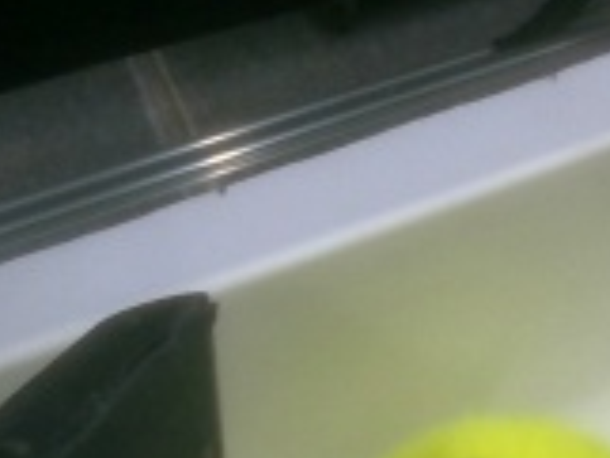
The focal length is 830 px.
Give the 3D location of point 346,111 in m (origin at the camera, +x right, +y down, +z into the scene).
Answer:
(0.066, -0.172, 1.236)

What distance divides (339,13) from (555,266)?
4.164 ft

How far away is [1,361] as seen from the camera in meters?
0.120

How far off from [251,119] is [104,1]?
24.4 cm

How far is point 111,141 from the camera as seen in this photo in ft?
4.049

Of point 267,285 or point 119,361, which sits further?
point 267,285

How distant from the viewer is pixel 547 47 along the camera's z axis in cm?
130.6

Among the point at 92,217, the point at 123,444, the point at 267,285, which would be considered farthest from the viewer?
the point at 92,217

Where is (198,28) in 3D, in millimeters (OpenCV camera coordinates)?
(-138, -275, 1205)

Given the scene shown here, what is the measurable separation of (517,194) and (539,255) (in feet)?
0.068

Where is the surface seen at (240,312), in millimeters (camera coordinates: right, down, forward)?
(-9, 13, 133)

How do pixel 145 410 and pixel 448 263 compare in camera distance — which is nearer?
pixel 145 410

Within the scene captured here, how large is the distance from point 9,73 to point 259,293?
1.105 meters

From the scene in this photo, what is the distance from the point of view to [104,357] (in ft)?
0.241

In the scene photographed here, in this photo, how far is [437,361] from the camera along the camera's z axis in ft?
0.546

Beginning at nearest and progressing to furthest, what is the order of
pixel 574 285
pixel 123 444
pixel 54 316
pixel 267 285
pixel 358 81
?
pixel 123 444
pixel 267 285
pixel 574 285
pixel 54 316
pixel 358 81

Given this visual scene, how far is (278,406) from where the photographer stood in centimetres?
15.6

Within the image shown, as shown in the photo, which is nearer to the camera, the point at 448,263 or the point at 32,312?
the point at 448,263

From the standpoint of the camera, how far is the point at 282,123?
1.228 metres

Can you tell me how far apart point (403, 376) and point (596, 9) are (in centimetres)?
133.5

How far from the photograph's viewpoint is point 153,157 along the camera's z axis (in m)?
1.208

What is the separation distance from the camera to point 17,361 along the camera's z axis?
0.382 feet

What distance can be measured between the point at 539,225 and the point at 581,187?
0.010m
